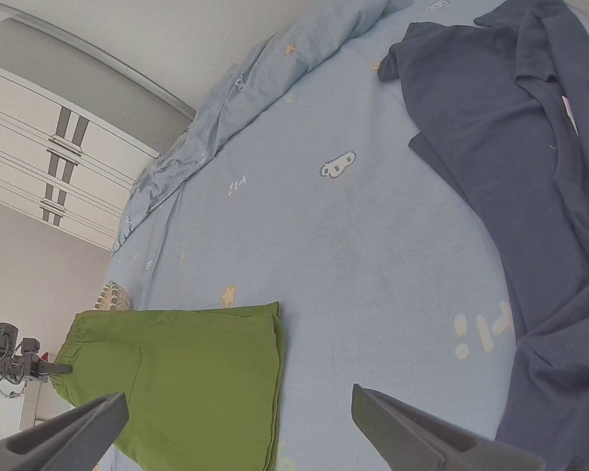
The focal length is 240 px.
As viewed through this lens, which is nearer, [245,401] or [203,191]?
[245,401]

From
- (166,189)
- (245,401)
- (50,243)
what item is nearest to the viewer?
(245,401)

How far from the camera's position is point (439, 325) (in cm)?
17.1

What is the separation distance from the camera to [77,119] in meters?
0.970

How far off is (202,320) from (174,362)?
81 mm

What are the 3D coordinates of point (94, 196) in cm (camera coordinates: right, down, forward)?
(-149.3, -36.3, 146.6)

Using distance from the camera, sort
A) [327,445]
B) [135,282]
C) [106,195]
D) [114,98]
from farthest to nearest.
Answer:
[106,195] → [114,98] → [135,282] → [327,445]

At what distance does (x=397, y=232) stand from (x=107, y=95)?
1689 millimetres

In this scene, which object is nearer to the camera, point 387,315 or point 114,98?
point 387,315

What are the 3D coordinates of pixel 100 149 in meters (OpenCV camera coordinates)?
(-1.136, -0.586, 1.165)

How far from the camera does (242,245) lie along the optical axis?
375 millimetres

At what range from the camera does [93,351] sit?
1.083ft

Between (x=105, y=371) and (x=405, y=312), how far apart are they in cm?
48.4

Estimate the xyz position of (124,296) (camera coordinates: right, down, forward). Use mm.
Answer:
(-469, 161, 549)

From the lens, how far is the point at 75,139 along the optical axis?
1.057m

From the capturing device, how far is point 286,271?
0.295 m

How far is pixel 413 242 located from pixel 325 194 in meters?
0.131

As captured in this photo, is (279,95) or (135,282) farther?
(135,282)

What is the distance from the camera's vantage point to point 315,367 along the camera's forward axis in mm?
211

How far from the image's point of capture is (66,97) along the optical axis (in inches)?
33.95

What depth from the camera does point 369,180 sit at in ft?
0.931

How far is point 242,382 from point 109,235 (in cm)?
237.3

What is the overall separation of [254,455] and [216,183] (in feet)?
1.764
